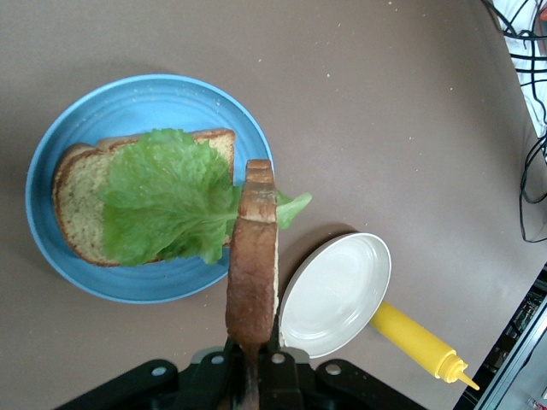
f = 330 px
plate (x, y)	(129, 102)
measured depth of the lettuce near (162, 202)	8.7 inches
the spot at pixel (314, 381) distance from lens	4.3 inches
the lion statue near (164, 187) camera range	not found
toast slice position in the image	(76, 202)
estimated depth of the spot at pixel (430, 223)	22.6 inches
